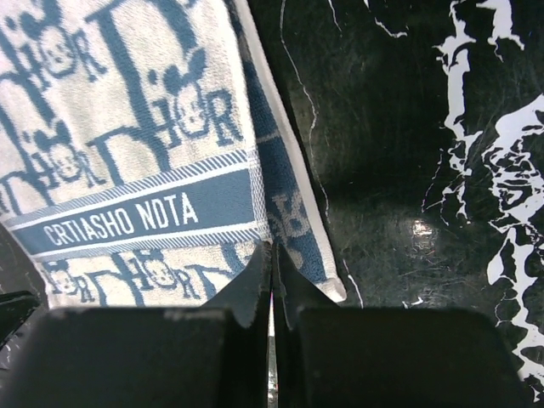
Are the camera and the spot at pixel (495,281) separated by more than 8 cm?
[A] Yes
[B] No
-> A
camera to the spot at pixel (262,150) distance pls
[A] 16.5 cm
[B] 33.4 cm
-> A
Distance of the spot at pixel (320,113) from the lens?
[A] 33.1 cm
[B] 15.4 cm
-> B
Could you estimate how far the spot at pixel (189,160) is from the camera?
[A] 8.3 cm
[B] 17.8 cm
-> B
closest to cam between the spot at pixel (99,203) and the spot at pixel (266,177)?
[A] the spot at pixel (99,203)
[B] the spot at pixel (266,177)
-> B
